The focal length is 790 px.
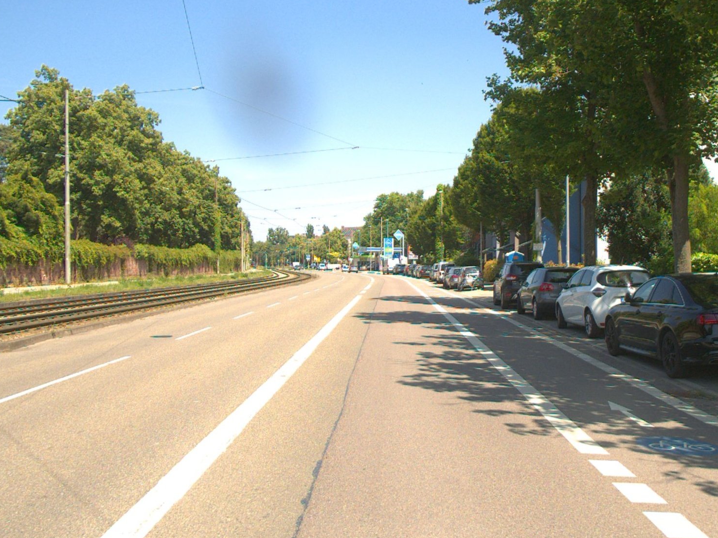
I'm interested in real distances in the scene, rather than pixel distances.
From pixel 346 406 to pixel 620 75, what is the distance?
12.6 meters

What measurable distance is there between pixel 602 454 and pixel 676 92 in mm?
13690

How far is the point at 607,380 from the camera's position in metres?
11.1

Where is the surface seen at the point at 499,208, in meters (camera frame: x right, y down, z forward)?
(9.93, -4.07, 55.04)

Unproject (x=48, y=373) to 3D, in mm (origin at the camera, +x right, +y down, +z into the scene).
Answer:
(-4611, 1490, 12022)

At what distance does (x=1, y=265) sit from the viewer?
4157cm

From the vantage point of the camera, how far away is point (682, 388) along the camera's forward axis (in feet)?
34.5

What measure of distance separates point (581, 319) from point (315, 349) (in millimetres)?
7073

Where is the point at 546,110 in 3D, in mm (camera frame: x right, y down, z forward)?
(6985, -5643, 28889)

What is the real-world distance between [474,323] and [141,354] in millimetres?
9962

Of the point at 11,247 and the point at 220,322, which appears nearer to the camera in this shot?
the point at 220,322

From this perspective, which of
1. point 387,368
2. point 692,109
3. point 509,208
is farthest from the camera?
point 509,208

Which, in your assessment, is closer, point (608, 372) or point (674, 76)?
point (608, 372)

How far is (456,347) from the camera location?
596 inches

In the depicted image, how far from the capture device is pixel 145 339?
17.4 metres

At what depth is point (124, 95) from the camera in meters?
79.0

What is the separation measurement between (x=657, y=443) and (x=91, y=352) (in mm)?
11122

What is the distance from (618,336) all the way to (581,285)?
4.60m

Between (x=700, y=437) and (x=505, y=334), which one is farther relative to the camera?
(x=505, y=334)

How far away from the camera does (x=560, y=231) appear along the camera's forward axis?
4651cm

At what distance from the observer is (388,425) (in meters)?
7.50

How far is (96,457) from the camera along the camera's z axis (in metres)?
6.48

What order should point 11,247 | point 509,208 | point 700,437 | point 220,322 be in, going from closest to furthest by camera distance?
point 700,437 < point 220,322 < point 11,247 < point 509,208
